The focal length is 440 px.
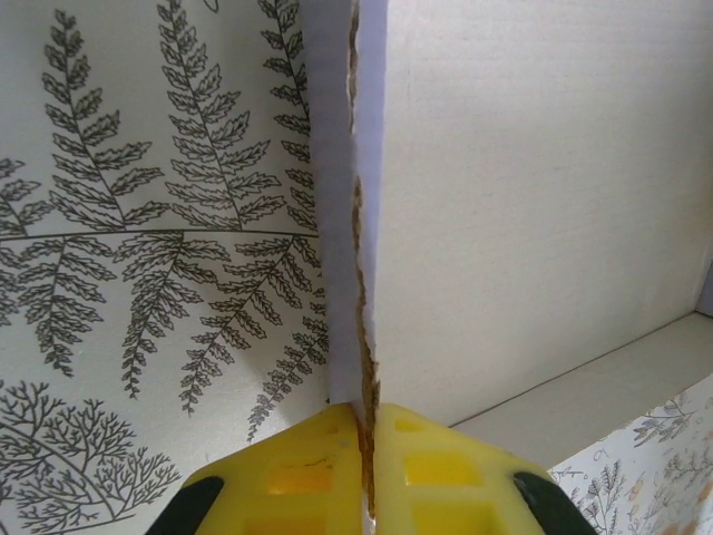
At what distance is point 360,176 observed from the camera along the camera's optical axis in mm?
97

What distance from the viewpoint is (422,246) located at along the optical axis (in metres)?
0.11

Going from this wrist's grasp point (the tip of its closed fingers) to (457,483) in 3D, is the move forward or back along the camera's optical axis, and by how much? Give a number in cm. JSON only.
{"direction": "back", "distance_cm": 2.2}

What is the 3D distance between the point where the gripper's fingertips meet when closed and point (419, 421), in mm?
17

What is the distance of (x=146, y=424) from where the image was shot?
0.09 meters

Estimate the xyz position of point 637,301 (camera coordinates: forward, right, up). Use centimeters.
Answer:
(17.7, 11.4, -1.4)

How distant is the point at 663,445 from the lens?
250 millimetres

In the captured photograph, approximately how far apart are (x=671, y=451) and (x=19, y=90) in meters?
0.34

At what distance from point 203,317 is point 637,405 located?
0.15 metres

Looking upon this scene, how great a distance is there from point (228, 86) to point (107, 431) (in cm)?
7.3

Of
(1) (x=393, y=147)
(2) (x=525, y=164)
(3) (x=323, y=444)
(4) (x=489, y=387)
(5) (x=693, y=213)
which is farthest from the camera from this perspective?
(5) (x=693, y=213)

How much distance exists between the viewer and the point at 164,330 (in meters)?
0.09

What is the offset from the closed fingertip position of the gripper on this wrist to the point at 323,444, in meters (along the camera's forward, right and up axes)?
(-0.020, -0.008, 0.004)

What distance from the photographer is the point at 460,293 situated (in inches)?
4.94

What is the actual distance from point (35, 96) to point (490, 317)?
0.399 feet

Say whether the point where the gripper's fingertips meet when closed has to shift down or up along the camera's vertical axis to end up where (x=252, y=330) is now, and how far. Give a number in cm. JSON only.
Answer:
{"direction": "up", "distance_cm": 2.0}

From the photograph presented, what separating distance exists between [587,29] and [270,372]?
0.409 feet

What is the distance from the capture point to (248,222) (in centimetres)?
9.1

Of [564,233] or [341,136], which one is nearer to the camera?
[341,136]

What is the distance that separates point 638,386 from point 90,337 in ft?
0.58

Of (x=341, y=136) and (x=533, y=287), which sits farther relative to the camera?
(x=533, y=287)

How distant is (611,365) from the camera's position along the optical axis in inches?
6.77

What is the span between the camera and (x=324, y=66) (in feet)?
0.28

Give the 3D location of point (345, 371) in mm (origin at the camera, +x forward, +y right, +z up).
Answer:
(102, -3, -24)

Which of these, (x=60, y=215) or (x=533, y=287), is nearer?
(x=60, y=215)

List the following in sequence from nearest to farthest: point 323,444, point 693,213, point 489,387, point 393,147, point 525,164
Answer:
point 323,444, point 393,147, point 525,164, point 489,387, point 693,213

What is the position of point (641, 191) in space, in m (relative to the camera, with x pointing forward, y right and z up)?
(0.155, 0.102, 0.028)
